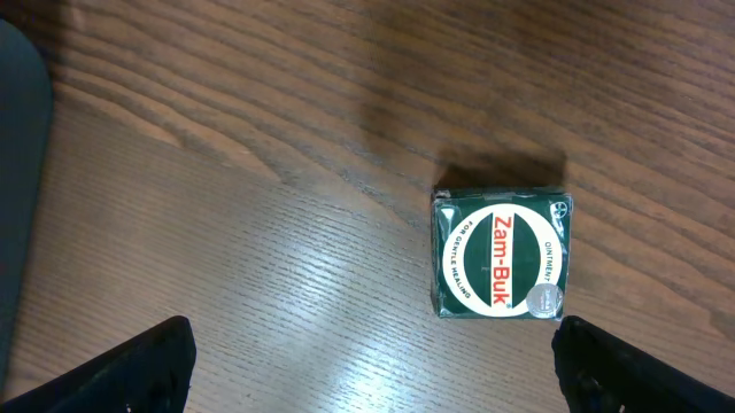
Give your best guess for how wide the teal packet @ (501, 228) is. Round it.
6cm

